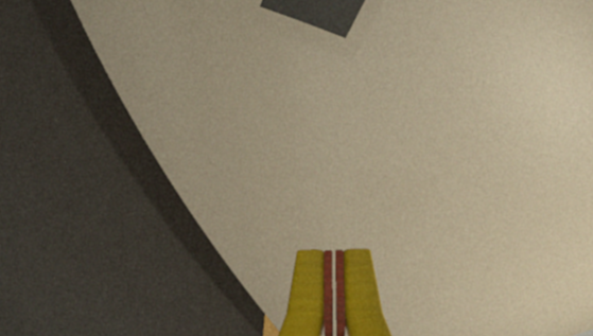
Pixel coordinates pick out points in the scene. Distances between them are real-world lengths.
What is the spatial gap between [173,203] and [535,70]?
87.1cm

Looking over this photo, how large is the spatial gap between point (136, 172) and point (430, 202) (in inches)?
24.81

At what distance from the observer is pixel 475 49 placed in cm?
38.2

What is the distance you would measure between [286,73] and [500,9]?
242mm

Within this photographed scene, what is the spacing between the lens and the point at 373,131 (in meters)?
0.469

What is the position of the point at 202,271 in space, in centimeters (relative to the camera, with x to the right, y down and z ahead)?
(-26.9, 29.9, 108.3)

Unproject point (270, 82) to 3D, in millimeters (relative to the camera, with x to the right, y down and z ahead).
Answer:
(-29, -95, 428)

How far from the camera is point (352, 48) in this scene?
393mm

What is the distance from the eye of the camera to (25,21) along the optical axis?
0.527 meters

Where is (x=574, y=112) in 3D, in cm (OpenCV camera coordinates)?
(36.9, -7.0, 42.7)

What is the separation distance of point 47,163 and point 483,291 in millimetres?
892

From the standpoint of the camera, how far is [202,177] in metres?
0.541

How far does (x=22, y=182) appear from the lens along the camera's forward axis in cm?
51.6

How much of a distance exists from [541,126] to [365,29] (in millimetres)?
280

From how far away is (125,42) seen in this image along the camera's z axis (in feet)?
1.306

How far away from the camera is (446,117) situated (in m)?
0.449

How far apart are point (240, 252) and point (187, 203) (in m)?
0.143

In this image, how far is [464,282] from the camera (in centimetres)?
73.1
